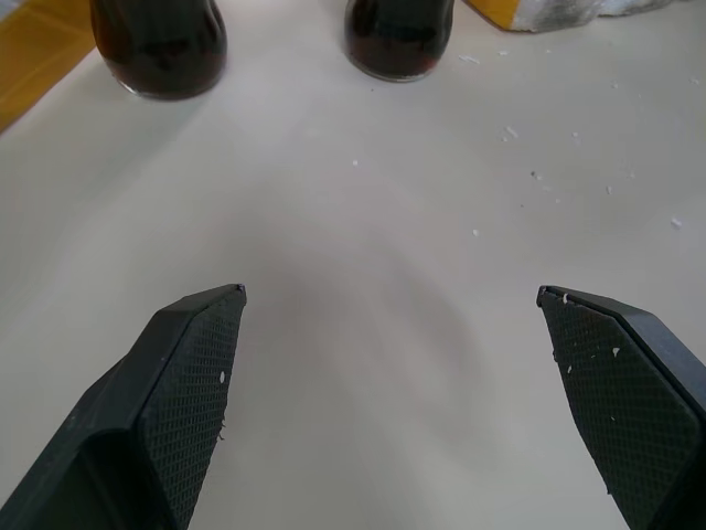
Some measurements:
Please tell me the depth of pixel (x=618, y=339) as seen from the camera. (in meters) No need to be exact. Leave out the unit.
0.07
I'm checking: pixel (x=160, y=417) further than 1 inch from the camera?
Yes.
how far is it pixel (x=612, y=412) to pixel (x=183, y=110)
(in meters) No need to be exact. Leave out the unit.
0.19
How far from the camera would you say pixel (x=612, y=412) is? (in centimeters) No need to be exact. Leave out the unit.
7
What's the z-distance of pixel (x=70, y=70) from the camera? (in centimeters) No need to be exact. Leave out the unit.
19
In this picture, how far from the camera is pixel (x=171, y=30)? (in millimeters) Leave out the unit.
177
